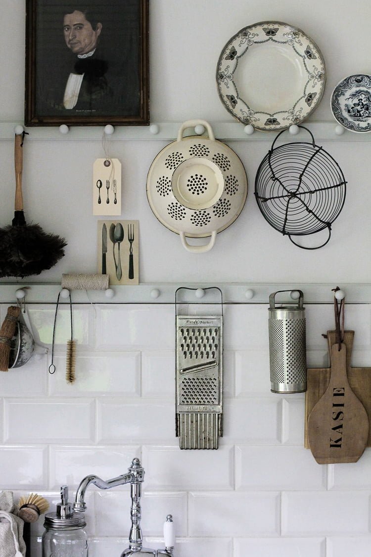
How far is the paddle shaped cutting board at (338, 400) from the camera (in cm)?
159.0
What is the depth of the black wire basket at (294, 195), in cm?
163.3
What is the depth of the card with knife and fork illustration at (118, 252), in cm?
163.0
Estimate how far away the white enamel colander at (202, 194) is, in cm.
156.0
